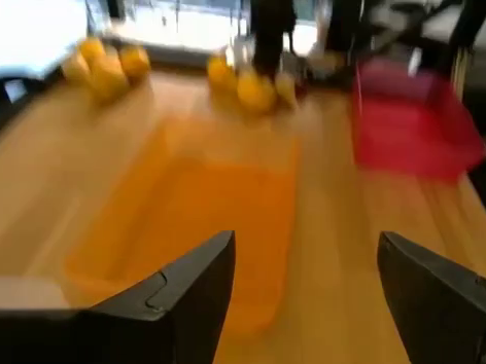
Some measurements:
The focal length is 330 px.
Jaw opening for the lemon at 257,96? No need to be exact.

Just about 8 cm.

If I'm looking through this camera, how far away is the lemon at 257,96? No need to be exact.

The lemon at 257,96 sits about 59 cm away.

